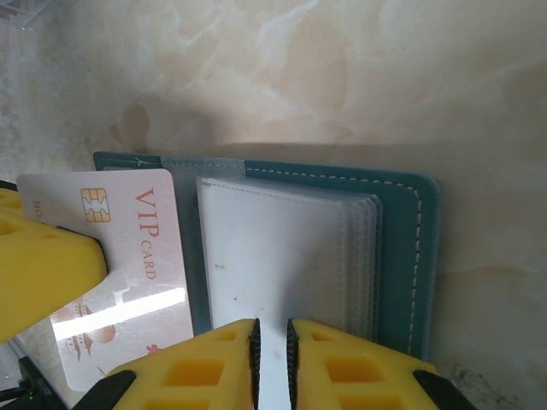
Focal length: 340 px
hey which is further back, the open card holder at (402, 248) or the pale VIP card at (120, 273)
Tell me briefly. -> Farther: the pale VIP card
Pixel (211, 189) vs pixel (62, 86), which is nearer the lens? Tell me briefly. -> Should be pixel (211, 189).
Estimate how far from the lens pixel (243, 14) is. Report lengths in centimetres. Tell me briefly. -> Looks like 10.2 cm.
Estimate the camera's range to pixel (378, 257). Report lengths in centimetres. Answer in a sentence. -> I'd estimate 8.2 cm.
